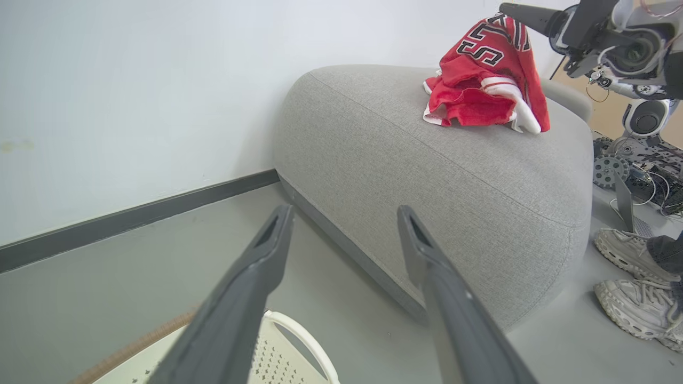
Say the depth of the clothing at <483, 80>. [m] -> The depth is 0.362 meters.
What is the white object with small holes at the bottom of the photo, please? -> A white basket
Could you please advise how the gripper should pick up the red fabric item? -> Gently pinch a loose fold of the fabric and lift it slowly so it doesn't snag.
I need to know if the seat at <427, 176> is closer than 0.2 meters to the camera. -> No
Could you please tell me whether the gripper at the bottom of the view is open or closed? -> It is open.
